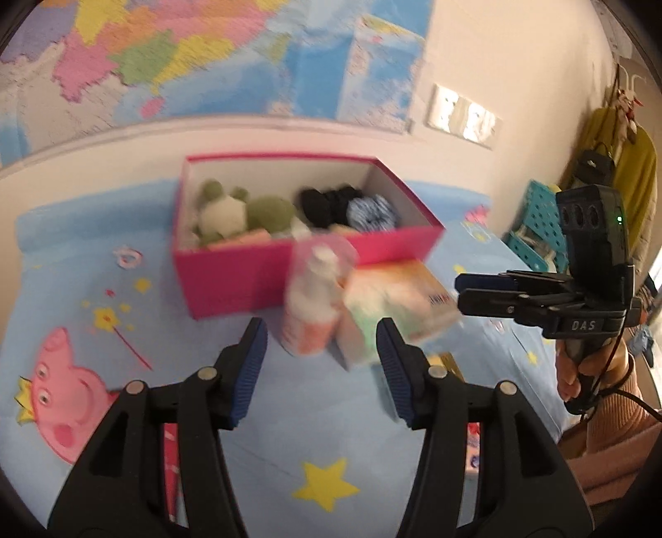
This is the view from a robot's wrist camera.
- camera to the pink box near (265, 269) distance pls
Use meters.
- 0.212 m or so.
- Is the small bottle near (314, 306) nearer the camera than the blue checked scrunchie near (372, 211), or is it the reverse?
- The small bottle is the nearer one.
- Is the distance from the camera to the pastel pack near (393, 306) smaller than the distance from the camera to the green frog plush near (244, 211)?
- Yes
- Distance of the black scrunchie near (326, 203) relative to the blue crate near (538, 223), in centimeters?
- 80.1 cm
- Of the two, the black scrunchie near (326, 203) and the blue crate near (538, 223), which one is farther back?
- The blue crate lies farther out.
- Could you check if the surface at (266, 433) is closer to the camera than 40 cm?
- Yes
